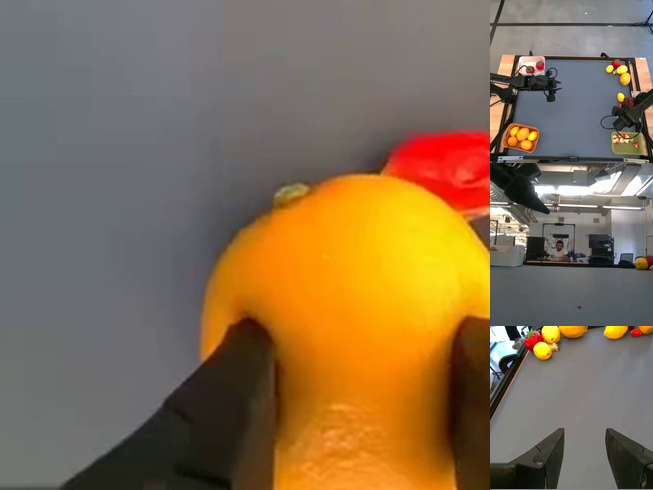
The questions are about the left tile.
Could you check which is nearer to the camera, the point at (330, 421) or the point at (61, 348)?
The point at (330, 421) is closer.
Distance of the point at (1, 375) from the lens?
Depth: 11.7 centimetres.
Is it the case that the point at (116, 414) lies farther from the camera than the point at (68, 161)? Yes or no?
yes
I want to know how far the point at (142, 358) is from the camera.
12.5 centimetres.
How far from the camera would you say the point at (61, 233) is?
Somewhere near 11.0 centimetres.
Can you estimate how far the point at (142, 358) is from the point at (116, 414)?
Just about 1.2 centimetres.
